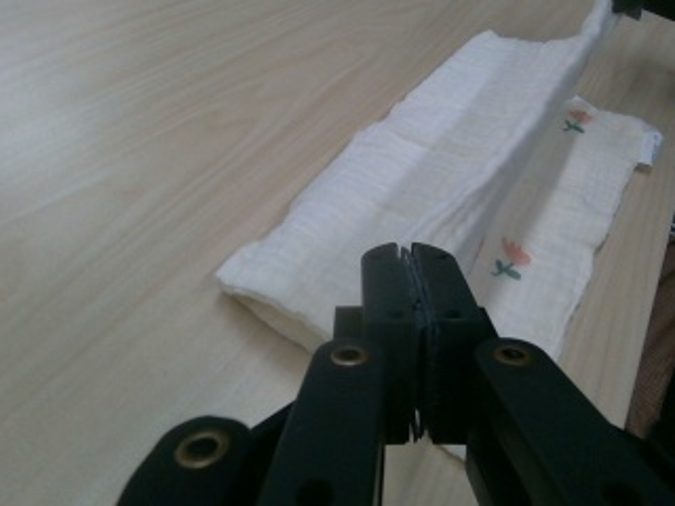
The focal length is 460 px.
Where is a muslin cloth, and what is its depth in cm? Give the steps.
Location: (414, 184)
Edge pixels: (387, 116), (573, 305)
Size in pixels = sqrt((573 - 387)^2 + (305 - 116)^2) = 265 px
Real size ≈ 14.8 cm
Depth = focal length * real size / size in pixels = 460 * 14.8 / 265 = 25.7 cm
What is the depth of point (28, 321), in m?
0.17
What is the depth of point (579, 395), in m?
0.06
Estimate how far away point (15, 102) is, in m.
0.25
